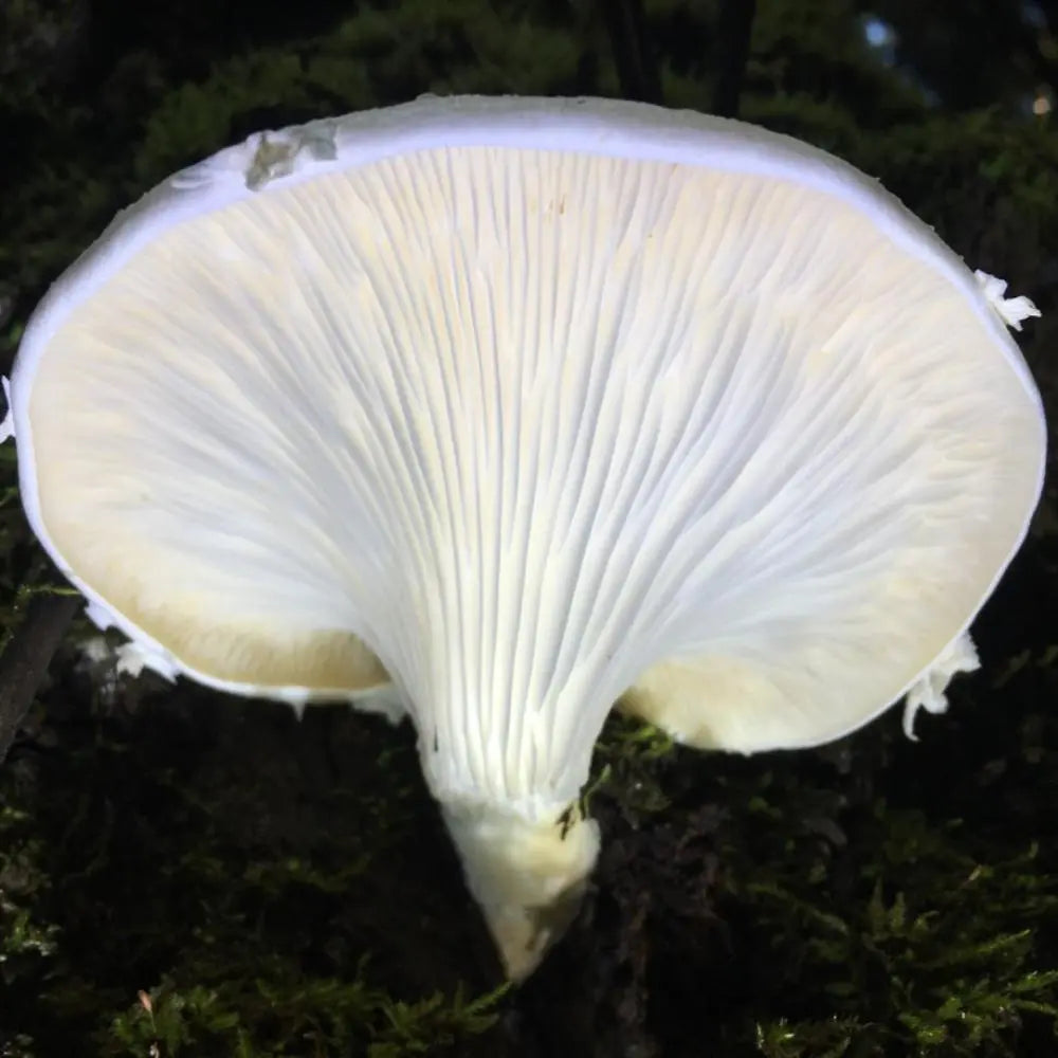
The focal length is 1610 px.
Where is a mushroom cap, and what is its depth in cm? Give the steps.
Location: (530, 431)
Edge pixels: (19, 401), (1041, 460)
Size in pixels = sqrt((1041 - 19)^2 + (460 - 401)^2) = 1024 px
Physical size ≈ 8.7 cm
Distance from the camera = focal length * physical size / size in pixels = 1610 * 8.7 / 1024 = 13.7 cm
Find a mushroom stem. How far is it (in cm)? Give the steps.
Location: (524, 874)
Edge pixels: (503, 808), (543, 956)
Size in pixels = sqrt((543 - 503)^2 + (956 - 808)^2) = 153 px
Physical size ≈ 1.5 cm
Distance from the camera = focal length * physical size / size in pixels = 1610 * 1.5 / 153 = 15.8 cm
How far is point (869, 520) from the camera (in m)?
0.147
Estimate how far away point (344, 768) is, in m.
0.174
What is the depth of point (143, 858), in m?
0.165
